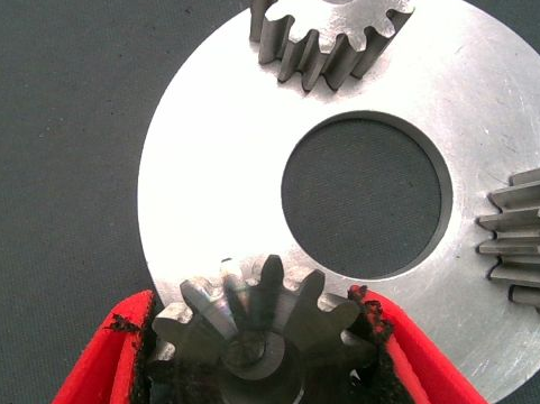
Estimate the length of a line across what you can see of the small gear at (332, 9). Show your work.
Physical span ≈ 4.2 cm
Opposite edges: (252, 9), (412, 9)
Span in the image = 412 - 252 = 160 px
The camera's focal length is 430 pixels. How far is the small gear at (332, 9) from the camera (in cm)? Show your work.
Distance = focal length × physical span / span in the image = 430 × 4.2 / 160 = 11.3 cm
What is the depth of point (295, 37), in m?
0.11
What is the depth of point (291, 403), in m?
0.08
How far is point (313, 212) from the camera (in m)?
0.14
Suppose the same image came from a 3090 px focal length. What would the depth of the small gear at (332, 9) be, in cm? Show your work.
Distance = focal length × physical span / span in the image = 3090 × 4.2 / 160 = 81.1 cm
